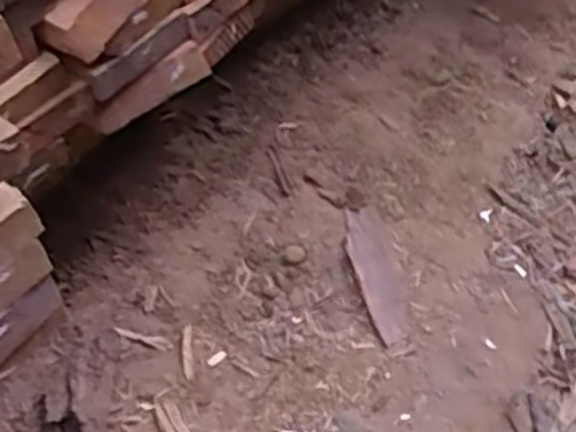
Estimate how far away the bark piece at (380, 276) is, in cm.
96.7
